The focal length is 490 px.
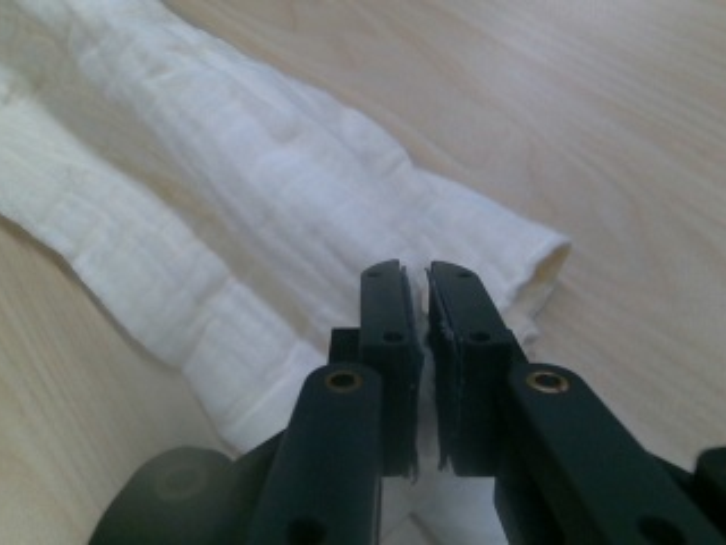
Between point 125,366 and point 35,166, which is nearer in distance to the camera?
point 125,366

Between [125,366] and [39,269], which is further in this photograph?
[39,269]

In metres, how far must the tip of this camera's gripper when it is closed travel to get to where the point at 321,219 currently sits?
0.032

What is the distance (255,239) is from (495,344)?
0.081 m

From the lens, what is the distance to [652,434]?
0.116 meters

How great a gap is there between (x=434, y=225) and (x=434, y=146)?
51 millimetres

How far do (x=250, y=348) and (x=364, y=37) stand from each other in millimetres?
153

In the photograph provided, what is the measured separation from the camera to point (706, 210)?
0.147 m

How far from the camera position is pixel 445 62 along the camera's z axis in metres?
0.197

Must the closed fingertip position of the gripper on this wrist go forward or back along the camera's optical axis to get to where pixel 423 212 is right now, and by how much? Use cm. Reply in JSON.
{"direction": "forward", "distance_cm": 2.6}

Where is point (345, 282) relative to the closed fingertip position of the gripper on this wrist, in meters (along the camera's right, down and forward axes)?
(-0.015, -0.004, 0.006)

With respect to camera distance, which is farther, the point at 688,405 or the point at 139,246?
the point at 139,246

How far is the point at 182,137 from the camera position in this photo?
0.513ft

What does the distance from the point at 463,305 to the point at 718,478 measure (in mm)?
42

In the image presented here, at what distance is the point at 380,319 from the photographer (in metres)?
0.081

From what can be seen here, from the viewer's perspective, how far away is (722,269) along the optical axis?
137 mm

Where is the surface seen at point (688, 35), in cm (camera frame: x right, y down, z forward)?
(12.8, -9.4, 19.1)

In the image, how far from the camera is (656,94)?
17.5 cm

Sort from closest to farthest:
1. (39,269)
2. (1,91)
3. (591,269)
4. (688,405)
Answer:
(688,405) < (591,269) < (39,269) < (1,91)

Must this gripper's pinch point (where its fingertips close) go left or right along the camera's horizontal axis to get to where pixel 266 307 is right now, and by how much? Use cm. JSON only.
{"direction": "left", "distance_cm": 3.6}

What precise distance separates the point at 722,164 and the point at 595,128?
41mm

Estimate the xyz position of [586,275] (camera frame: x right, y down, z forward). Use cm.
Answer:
(6.4, 0.1, 14.0)

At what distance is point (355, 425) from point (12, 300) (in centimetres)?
14.7

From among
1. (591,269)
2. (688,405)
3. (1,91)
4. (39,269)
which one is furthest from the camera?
(1,91)

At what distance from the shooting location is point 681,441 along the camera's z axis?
0.114 metres

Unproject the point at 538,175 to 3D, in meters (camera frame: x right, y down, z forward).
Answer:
(0.058, -0.032, 0.161)

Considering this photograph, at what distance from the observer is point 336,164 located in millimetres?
142
